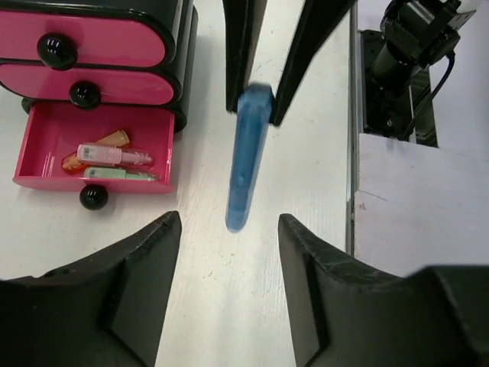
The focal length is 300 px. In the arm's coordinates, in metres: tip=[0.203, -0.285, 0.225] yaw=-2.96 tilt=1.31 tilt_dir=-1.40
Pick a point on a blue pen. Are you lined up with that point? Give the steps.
Blue pen: at (255, 102)
Where the gripper would land if it went straight down: (227, 229)
Offset right in the picture ≈ 0.009 m
Offset up in the picture ≈ 0.030 m
Picture right, in the arm's axes = (cos(yaw), sin(yaw)) = (cos(-2.96), sin(-2.96)) = (-0.984, -0.181)
Picture up, in the arm's axes = (-sin(yaw), cos(yaw)) = (0.181, -0.984)
Move = offset right · picture right + offset up · picture up = 0.009 · (-0.984, -0.181) + 0.030 · (0.181, -0.984) = (-0.003, -0.031) m
Target = tip + move = (0.203, -0.285) + (-0.003, -0.031) = (0.200, -0.316) m
Distance to move = √((-0.003)² + (-0.031)²) = 0.031 m
Lined up (within 0.02 m)? 0.031 ≥ 0.02, so no
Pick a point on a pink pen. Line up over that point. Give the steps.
Pink pen: at (90, 153)
Where the gripper would land if it went straight down: (227, 229)
Offset right in the picture ≈ -0.160 m
Offset up in the picture ≈ 0.131 m
Picture right, in the arm's axes = (cos(yaw), sin(yaw)) = (cos(-2.96), sin(-2.96)) = (-0.984, -0.181)
Picture up, in the arm's axes = (-sin(yaw), cos(yaw)) = (0.181, -0.984)
Move = offset right · picture right + offset up · picture up = -0.160 · (-0.984, -0.181) + 0.131 · (0.181, -0.984) = (0.181, -0.100) m
Target = tip + move = (0.203, -0.285) + (0.181, -0.100) = (0.384, -0.385) m
Distance to move = √(0.181² + (-0.100)²) = 0.207 m
Lined up to begin with (within 0.02 m)? 0.207 ≥ 0.02, so no
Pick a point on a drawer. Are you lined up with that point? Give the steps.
Drawer: at (58, 126)
Where the gripper would land if it went straight down: (227, 229)
Offset right in the picture ≈ -0.220 m
Offset up in the picture ≈ 0.182 m
Picture right, in the arm's axes = (cos(yaw), sin(yaw)) = (cos(-2.96), sin(-2.96)) = (-0.984, -0.181)
Picture up, in the arm's axes = (-sin(yaw), cos(yaw)) = (0.181, -0.984)
Move = offset right · picture right + offset up · picture up = -0.220 · (-0.984, -0.181) + 0.182 · (0.181, -0.984) = (0.249, -0.139) m
Target = tip + move = (0.203, -0.285) + (0.249, -0.139) = (0.452, -0.424) m
Distance to move = √(0.249² + (-0.139)²) = 0.285 m
Lined up (within 0.02 m)? 0.285 ≥ 0.02, so no
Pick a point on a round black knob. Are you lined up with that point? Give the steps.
Round black knob: at (56, 50)
Where the gripper would land if it went straight down: (227, 229)
Offset right in the picture ≈ -0.147 m
Offset up in the picture ≈ 0.159 m
Picture right, in the arm's axes = (cos(yaw), sin(yaw)) = (cos(-2.96), sin(-2.96)) = (-0.984, -0.181)
Picture up, in the arm's axes = (-sin(yaw), cos(yaw)) = (0.181, -0.984)
Move = offset right · picture right + offset up · picture up = -0.147 · (-0.984, -0.181) + 0.159 · (0.181, -0.984) = (0.173, -0.130) m
Target = tip + move = (0.203, -0.285) + (0.173, -0.130) = (0.376, -0.415) m
Distance to move = √(0.173² + (-0.130)²) = 0.216 m
Lined up (within 0.02 m)? 0.216 ≥ 0.02, so no
